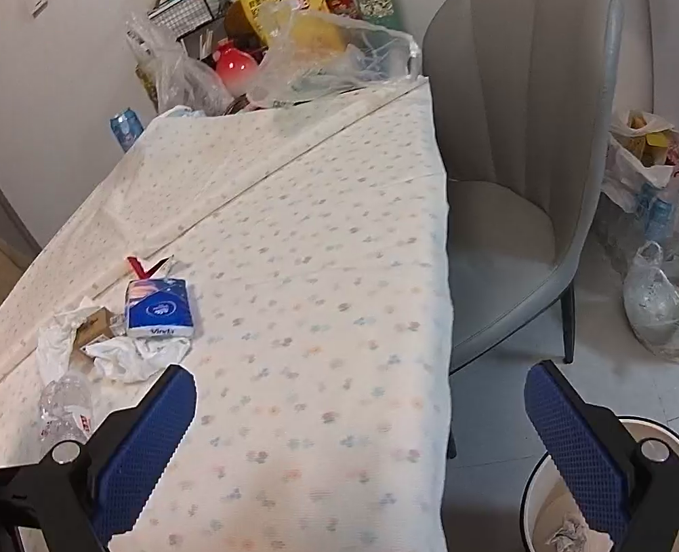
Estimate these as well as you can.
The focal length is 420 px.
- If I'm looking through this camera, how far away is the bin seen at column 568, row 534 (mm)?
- 499 mm
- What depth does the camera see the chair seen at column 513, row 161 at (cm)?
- 76.0 cm
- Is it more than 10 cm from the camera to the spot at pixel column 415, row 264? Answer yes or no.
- yes
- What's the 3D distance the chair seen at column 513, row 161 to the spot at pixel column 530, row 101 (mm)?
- 140 mm
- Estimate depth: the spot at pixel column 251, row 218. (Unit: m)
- 0.436 m
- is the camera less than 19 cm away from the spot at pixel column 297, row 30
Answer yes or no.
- no
